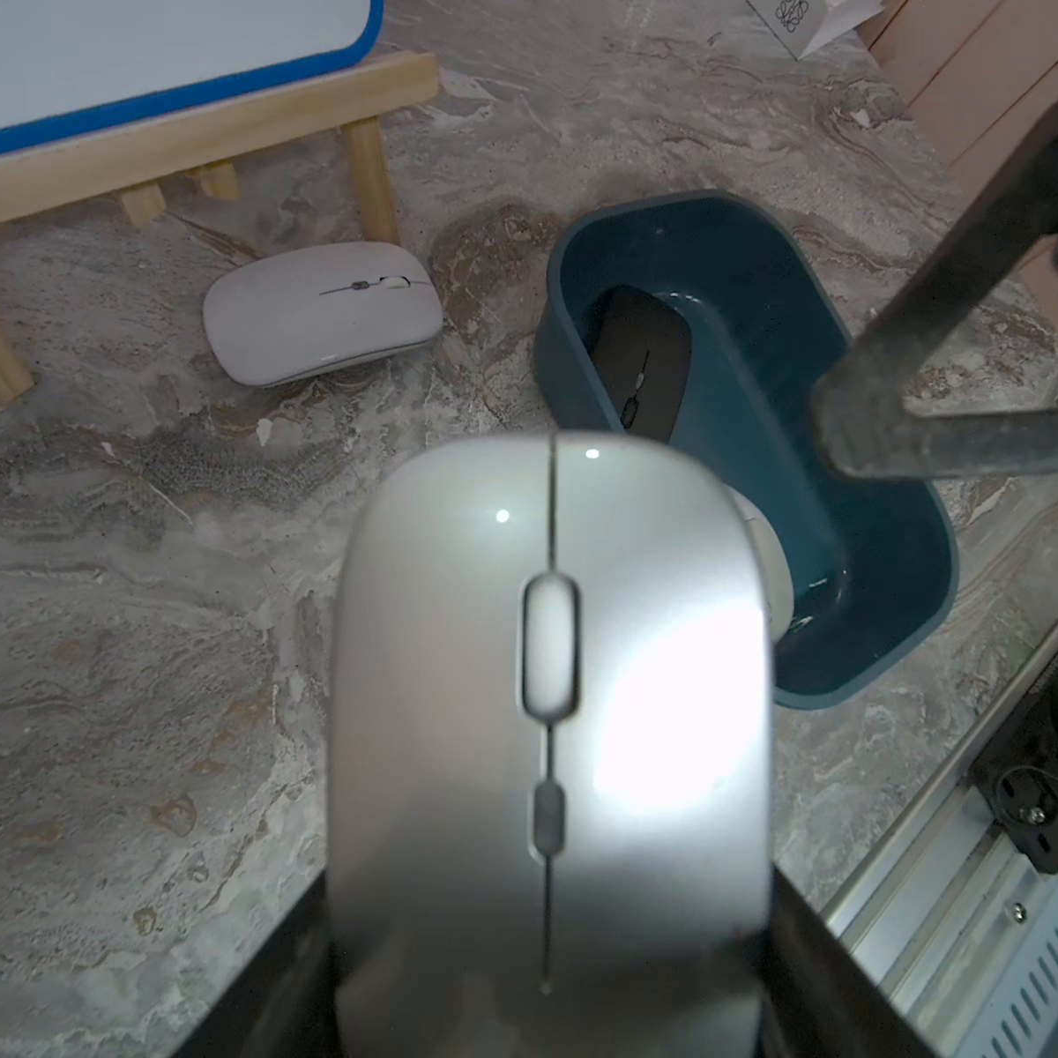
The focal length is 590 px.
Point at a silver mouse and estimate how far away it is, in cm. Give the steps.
Position in the image: (550, 872)
Opposite edges: (329, 745), (770, 745)
Span in pixels = 770 - 329 = 441 px
True span ~ 5.0 cm
Distance = focal length * true span / span in pixels = 590 * 5.0 / 441 = 6.7 cm
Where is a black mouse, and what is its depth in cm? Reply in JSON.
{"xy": [644, 346], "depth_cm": 32.7}
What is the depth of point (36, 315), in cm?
25.7
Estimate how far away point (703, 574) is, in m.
0.07
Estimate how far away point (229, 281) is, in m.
0.27
